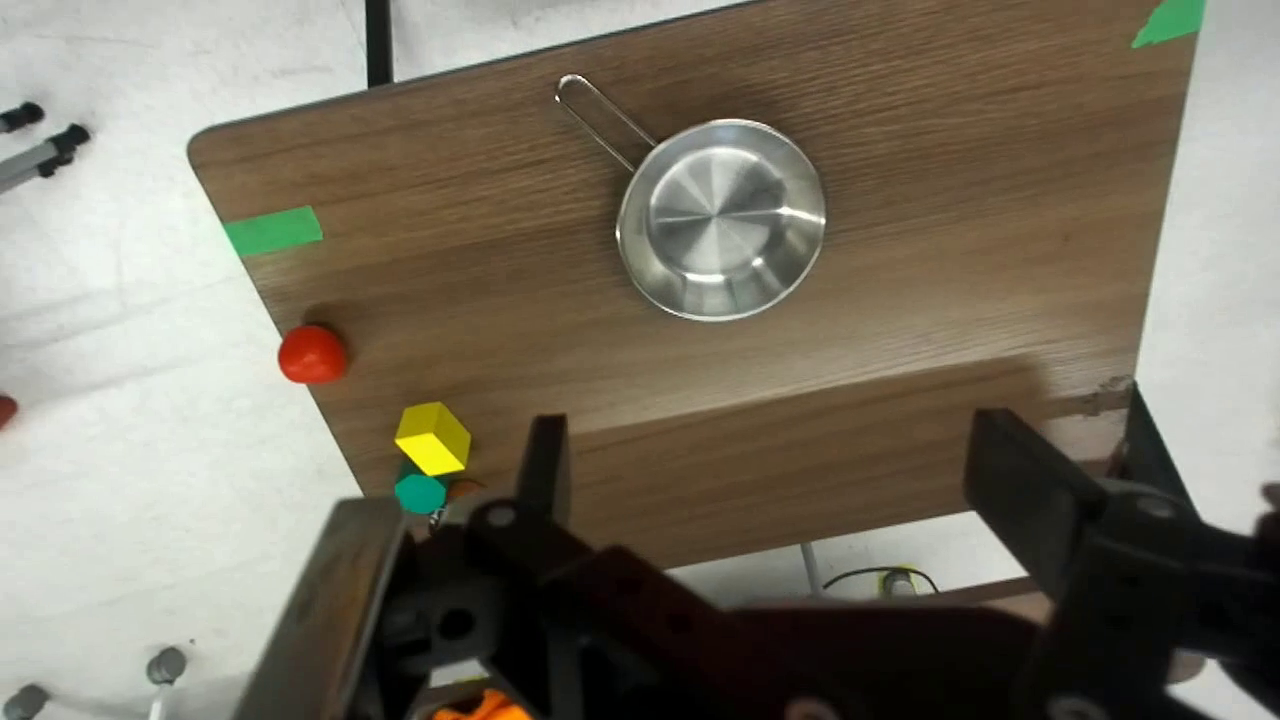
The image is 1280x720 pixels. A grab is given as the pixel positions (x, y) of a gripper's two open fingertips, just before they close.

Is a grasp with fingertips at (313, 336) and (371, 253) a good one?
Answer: No

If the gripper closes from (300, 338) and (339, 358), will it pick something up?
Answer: No

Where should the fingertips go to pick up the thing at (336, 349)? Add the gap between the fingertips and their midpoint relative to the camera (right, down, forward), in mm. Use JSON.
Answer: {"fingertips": [[275, 322], [362, 373]], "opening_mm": 66, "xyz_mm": [-222, -8, 511]}

